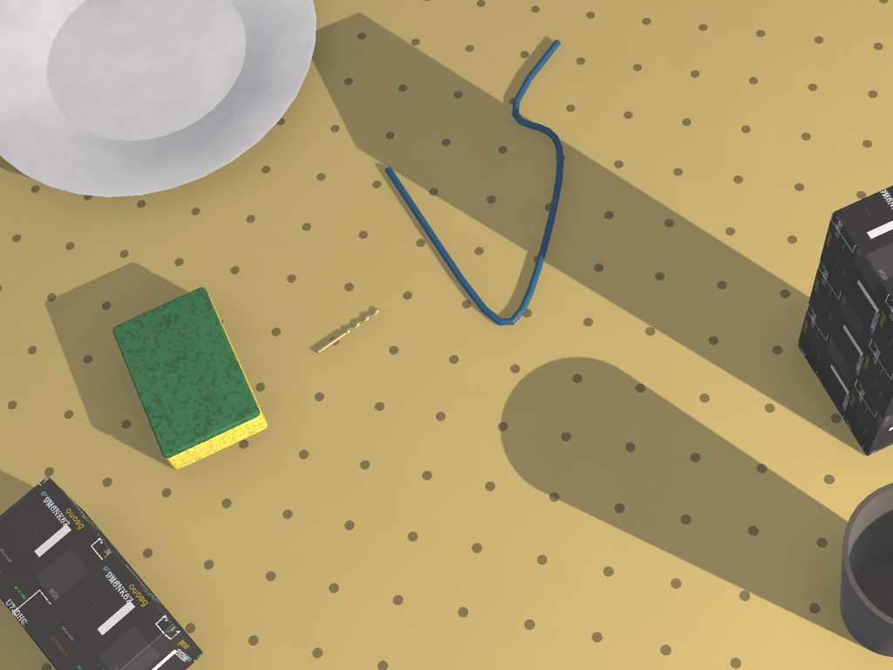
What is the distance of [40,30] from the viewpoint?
3.695 feet

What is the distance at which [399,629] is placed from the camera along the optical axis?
902 mm

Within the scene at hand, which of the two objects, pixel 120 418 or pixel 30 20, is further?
pixel 30 20

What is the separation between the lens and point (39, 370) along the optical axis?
100.7 centimetres

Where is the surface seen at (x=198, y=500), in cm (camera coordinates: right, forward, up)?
(-16.2, 95.3, -10.8)

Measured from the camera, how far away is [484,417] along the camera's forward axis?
3.140ft

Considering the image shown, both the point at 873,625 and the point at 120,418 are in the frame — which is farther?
the point at 120,418

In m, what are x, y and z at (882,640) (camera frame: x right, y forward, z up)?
(0.245, 0.821, -0.172)

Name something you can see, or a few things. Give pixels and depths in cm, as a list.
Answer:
- sponge (188, 379): 96.0 cm

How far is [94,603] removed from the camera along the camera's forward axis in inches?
33.66

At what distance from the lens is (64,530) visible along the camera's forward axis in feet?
2.876

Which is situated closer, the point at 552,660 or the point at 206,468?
the point at 552,660

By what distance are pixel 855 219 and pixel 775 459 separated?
7.54 inches

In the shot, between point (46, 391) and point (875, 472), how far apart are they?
552 millimetres

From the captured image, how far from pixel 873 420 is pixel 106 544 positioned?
46.8 centimetres

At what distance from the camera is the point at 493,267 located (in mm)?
1004

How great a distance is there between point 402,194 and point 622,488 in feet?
0.870

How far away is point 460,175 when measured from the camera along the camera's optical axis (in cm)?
103.9
